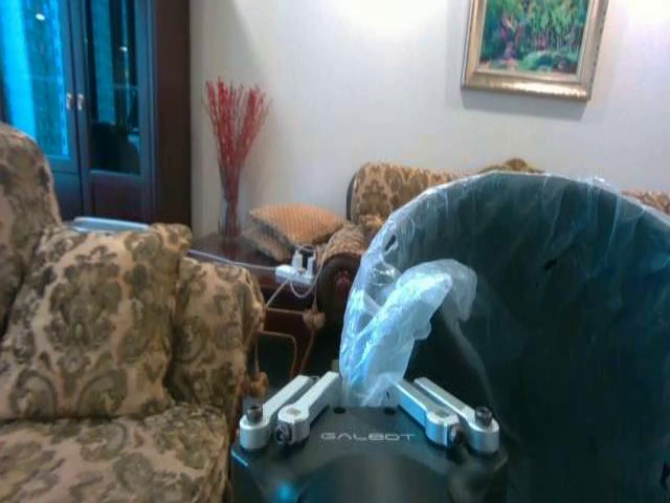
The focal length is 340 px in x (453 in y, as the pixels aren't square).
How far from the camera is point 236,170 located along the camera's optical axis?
2.13 metres

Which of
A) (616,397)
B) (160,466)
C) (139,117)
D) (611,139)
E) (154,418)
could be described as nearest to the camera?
(616,397)

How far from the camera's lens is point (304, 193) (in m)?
2.29

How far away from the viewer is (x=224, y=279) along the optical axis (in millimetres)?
1007

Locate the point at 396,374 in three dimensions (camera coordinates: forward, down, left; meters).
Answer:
(0.148, 0.040, -0.025)

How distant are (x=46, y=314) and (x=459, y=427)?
1.05 meters

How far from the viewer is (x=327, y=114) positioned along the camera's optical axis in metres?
2.22

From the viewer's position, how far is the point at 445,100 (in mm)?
2160

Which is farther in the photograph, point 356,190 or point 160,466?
point 356,190

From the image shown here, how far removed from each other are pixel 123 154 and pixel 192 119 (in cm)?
47.8

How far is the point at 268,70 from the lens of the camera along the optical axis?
7.257 feet

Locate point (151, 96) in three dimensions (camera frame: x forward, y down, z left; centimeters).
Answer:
(186.9, -65.0, 104.8)

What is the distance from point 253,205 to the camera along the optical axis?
2328 mm

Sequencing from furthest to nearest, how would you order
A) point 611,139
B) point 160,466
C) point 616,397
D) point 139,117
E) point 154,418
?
1. point 611,139
2. point 139,117
3. point 154,418
4. point 160,466
5. point 616,397

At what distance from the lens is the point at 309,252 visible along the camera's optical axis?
1.61 m

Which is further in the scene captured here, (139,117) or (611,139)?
(611,139)

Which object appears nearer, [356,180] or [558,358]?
[558,358]

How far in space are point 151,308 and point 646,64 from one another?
2798 mm

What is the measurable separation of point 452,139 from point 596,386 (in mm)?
2132

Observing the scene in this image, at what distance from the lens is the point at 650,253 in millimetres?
204

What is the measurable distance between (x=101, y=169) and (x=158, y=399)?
1.63 meters

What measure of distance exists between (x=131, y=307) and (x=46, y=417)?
0.800 ft

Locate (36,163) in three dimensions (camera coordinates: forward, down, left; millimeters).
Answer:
(1018, -202, 922)
